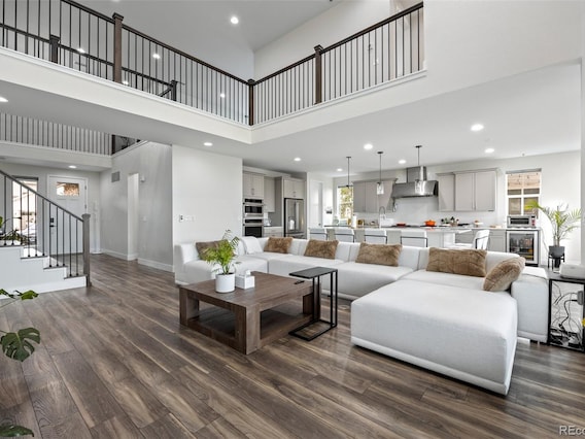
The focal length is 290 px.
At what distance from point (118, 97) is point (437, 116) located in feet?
14.6

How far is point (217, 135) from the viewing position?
514cm

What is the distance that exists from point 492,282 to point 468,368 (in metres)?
1.12

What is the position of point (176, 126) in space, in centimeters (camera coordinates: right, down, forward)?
(-185, -150, 461)

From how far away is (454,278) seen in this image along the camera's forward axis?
3326mm

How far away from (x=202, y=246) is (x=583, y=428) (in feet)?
16.1

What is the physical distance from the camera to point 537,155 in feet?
22.5

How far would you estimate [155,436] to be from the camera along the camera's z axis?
1.60m

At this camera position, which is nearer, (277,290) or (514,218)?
(277,290)

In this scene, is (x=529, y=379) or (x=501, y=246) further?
(x=501, y=246)

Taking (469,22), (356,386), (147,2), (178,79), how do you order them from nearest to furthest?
(356,386) < (469,22) < (147,2) < (178,79)

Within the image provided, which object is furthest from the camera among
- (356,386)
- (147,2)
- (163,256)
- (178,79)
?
(178,79)

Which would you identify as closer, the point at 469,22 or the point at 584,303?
the point at 584,303

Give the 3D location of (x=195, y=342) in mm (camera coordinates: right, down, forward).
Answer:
(-942, 1195, 2795)

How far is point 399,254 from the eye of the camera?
4.21 meters

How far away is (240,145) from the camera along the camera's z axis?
5.86 meters

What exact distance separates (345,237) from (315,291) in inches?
111

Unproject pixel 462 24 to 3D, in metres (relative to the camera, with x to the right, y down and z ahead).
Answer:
(1.90, -2.17, 3.16)

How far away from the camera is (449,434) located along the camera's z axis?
62.2 inches

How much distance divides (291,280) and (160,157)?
15.5 feet

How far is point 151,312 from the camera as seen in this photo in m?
3.66

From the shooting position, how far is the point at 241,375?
7.22 feet

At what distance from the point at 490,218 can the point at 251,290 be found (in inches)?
284
